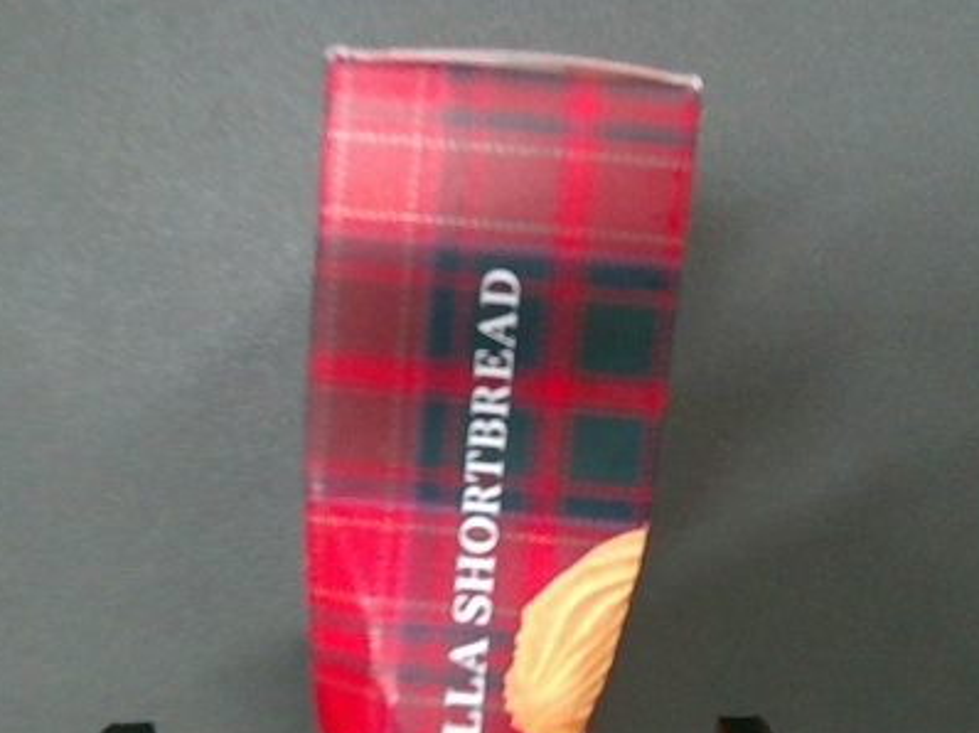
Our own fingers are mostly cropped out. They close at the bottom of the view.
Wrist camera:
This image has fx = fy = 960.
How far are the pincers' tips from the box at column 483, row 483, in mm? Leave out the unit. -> 75
